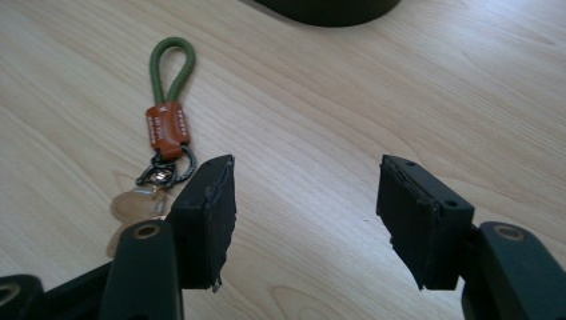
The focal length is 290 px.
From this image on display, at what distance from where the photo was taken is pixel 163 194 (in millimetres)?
186

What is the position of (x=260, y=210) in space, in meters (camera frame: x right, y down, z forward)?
(-0.014, 0.032, 0.187)

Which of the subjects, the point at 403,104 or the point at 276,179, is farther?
the point at 403,104

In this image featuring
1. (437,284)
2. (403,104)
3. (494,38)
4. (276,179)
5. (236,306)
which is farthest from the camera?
(494,38)

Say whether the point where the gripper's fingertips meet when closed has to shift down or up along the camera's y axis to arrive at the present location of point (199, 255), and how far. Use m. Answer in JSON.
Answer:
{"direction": "down", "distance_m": 0.017}

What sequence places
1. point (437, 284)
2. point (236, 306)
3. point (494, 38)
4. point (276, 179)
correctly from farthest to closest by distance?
point (494, 38)
point (276, 179)
point (236, 306)
point (437, 284)

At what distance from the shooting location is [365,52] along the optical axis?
0.765 ft

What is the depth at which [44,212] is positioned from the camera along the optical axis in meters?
0.188

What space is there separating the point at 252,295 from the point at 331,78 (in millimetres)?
163

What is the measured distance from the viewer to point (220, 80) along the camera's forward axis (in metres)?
0.224

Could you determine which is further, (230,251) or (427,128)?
(427,128)

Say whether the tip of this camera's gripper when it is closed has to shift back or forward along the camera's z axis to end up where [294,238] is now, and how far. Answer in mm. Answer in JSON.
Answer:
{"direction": "forward", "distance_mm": 68}

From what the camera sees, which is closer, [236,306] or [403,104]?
[236,306]

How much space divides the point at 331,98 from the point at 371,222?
94 mm

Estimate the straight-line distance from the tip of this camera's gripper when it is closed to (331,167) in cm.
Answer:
8.8

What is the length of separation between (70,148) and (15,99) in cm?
6.7

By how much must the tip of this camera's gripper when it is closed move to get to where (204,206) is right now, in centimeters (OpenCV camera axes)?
(-2.8, 0.5, -4.2)

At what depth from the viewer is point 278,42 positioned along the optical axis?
238 mm

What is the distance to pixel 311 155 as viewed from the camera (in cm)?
20.1

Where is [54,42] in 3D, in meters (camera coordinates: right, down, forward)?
(-0.191, -0.099, 0.241)

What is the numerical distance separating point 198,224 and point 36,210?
0.185 metres

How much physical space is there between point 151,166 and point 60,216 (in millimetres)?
65

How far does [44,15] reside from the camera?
252 millimetres

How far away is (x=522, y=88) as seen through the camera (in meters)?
0.220

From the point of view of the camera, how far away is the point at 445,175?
0.195 meters

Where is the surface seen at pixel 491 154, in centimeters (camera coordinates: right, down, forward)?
(14.5, -0.4, 20.0)

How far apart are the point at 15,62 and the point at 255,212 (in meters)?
0.233
